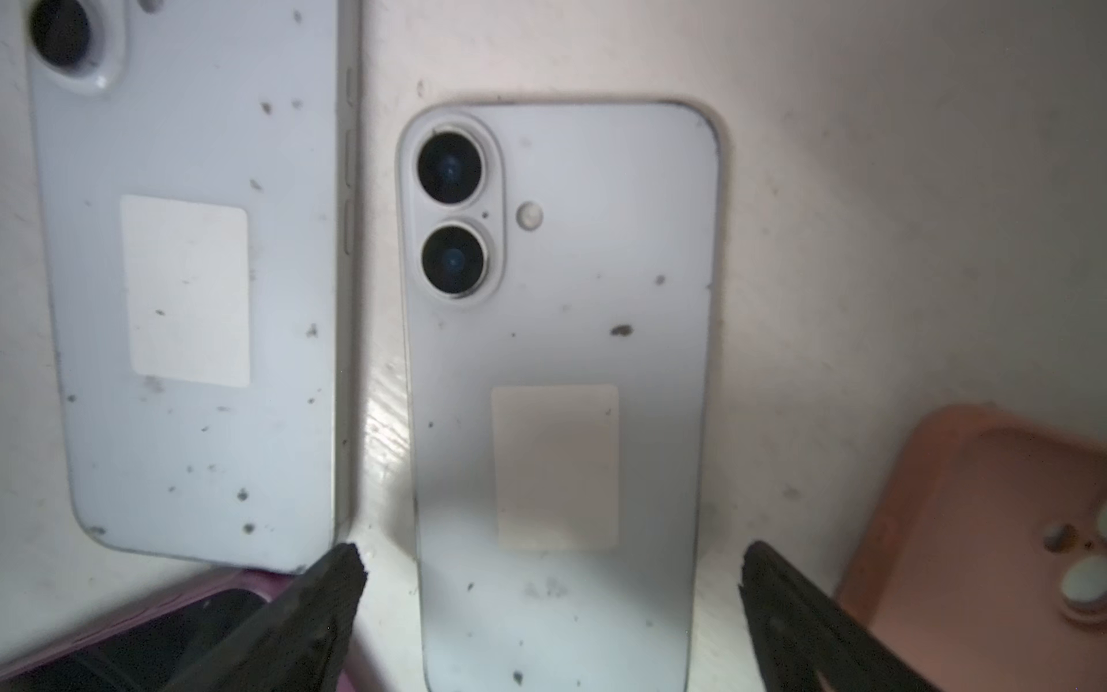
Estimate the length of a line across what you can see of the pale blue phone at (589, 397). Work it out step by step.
True size: about 7.4 cm
Opposite edges: (410, 397), (703, 397)
Size in pixels = 703 - 410 = 293 px
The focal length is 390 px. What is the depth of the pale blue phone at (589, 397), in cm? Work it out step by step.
Distance from the camera = focal length * true size / size in pixels = 390 * 7.4 / 293 = 9.8 cm
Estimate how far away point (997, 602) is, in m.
0.102
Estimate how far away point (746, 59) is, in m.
0.085
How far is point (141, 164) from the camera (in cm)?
8.6
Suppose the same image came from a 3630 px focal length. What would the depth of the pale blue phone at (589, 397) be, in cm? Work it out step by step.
Distance from the camera = focal length * true size / size in pixels = 3630 * 7.4 / 293 = 91.7 cm
